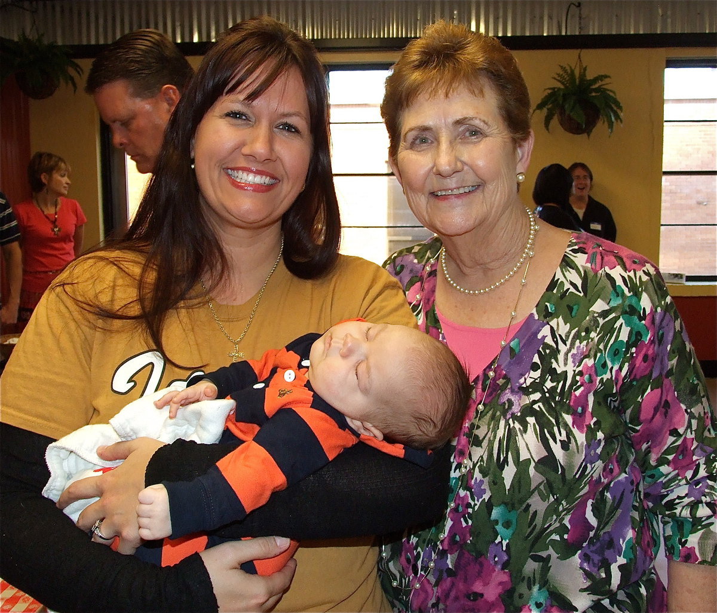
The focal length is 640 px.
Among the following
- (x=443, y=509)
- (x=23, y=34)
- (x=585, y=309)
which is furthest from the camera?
(x=23, y=34)

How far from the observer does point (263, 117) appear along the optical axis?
157 centimetres

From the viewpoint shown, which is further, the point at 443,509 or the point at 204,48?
the point at 204,48

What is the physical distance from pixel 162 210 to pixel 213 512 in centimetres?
85

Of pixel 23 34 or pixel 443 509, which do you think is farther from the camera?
pixel 23 34

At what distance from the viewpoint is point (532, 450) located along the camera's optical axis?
5.28ft

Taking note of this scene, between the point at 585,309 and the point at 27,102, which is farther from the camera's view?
the point at 27,102

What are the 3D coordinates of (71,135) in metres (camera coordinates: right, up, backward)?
(-3.56, 2.12, -7.95)

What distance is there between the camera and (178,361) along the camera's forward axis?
59.4 inches

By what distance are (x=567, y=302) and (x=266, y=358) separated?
81cm

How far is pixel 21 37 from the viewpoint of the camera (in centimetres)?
705

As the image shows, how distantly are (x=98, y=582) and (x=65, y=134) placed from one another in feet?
26.0

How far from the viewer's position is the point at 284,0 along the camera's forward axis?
7.61 metres

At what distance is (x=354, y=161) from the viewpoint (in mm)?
8047

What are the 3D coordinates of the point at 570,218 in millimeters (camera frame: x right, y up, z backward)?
(1576, 651, -4766)

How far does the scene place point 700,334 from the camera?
7641 mm

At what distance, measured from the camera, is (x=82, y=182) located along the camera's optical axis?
802 centimetres

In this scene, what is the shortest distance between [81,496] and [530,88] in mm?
7193

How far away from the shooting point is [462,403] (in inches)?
57.3

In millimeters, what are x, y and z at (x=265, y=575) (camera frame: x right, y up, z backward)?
(-191, -552, -1313)

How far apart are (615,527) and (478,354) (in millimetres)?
555

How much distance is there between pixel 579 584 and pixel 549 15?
725 centimetres

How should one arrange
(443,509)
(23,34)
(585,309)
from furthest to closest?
(23,34) > (585,309) > (443,509)
